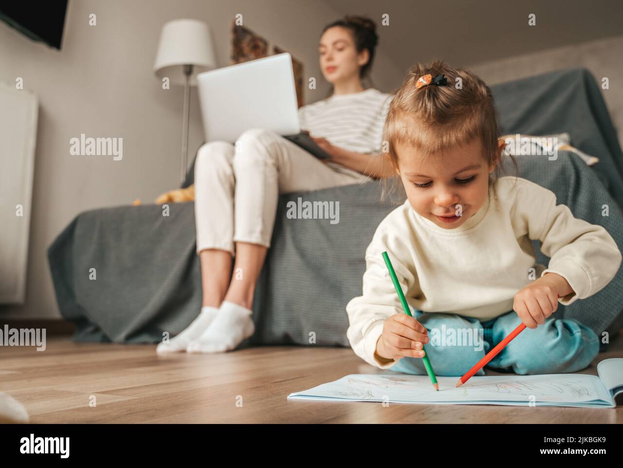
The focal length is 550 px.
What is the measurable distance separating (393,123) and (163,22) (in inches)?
89.7

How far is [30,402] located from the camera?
647mm

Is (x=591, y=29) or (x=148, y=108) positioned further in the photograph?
(x=591, y=29)

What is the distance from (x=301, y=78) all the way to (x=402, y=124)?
9.91 feet

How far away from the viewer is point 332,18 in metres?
4.14

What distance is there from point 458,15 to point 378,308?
12.6 feet

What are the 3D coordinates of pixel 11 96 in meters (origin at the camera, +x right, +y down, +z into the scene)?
(-1.06, -0.49, 1.95)

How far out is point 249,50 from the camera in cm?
317

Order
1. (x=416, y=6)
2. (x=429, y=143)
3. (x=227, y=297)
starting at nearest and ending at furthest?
1. (x=429, y=143)
2. (x=227, y=297)
3. (x=416, y=6)

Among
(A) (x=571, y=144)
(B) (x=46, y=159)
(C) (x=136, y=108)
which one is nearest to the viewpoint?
(A) (x=571, y=144)

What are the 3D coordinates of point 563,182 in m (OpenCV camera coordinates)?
(0.51, -0.10, 1.10)

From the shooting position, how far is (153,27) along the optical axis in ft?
8.63

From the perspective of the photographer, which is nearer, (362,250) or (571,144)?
(362,250)

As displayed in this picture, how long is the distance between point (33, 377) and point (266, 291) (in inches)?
24.9

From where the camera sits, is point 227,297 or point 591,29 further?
point 591,29

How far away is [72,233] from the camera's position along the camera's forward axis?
185cm

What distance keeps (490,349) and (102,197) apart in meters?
1.91

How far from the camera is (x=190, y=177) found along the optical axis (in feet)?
6.57

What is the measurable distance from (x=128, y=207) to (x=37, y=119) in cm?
68

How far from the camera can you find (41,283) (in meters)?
2.10

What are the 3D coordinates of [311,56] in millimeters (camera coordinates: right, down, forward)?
(2, -1238, 3826)

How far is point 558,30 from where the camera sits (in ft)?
14.5

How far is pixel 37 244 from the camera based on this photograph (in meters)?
2.09
